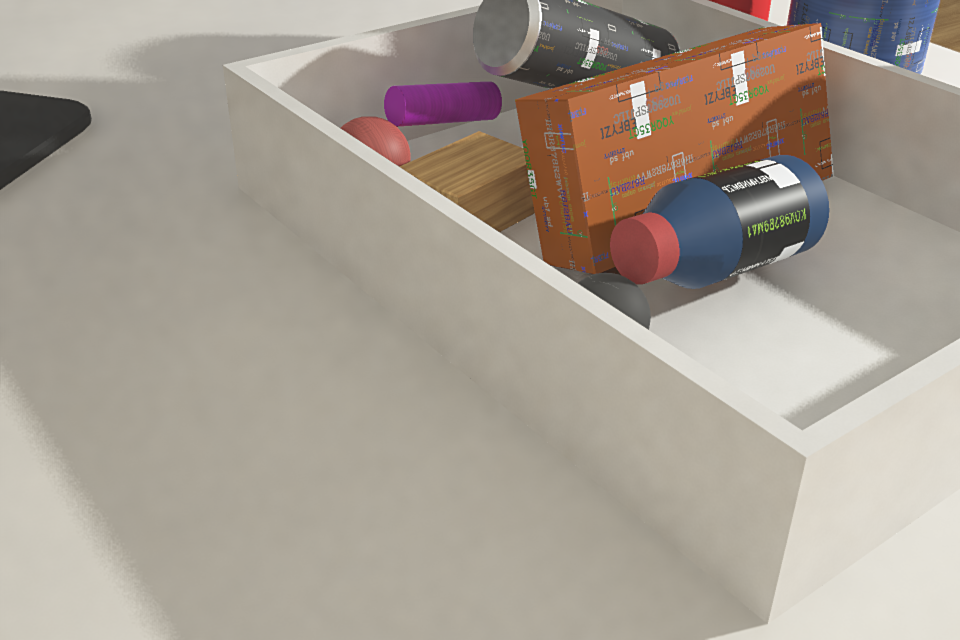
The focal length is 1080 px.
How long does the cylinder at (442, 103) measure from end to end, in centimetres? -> The longest measurement of the cylinder at (442, 103) is around 7.2 cm.
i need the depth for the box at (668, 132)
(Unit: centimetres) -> The camera depth at the box at (668, 132) is 53.7 cm.
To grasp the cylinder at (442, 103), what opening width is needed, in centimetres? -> The real width of the cylinder at (442, 103) is roughly 2.2 cm.
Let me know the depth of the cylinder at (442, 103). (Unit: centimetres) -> Seen from the camera, the cylinder at (442, 103) lies at a depth of 61.3 cm.
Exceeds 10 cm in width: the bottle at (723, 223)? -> No.
